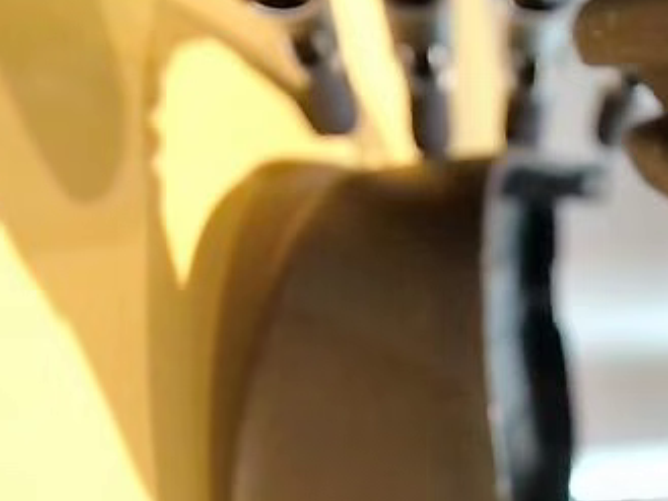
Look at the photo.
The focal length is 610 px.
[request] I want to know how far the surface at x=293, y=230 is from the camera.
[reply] 13.8 centimetres
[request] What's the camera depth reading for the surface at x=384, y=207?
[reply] 13.1 centimetres
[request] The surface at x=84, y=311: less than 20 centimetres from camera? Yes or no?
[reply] Yes
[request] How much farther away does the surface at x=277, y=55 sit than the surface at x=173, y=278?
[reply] 3.5 centimetres
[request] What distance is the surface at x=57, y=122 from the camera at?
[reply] 11.7 centimetres
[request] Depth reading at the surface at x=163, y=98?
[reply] 13.6 centimetres
